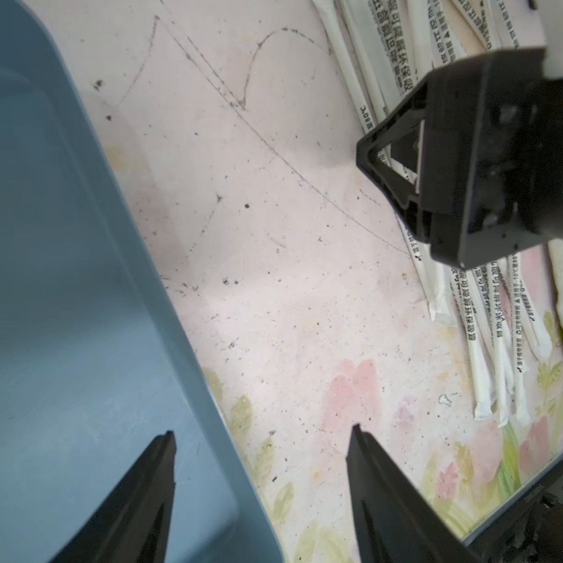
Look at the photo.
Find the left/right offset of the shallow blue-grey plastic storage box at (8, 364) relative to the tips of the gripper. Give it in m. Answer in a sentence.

Compared with the fingertips, the shallow blue-grey plastic storage box at (8, 364) sits off to the side by 0.109 metres left.

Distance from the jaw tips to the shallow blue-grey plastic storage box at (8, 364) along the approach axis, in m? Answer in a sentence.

The remaining forward travel before the fingers are even with the shallow blue-grey plastic storage box at (8, 364) is 0.041 metres.

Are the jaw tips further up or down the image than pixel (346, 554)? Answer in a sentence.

The jaw tips are further up in the image.

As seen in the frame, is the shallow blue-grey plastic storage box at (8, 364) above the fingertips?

Yes.

